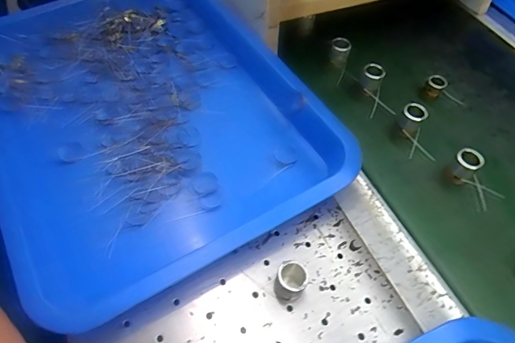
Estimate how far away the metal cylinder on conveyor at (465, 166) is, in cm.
37.5
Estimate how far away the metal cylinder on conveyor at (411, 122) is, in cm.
40.7
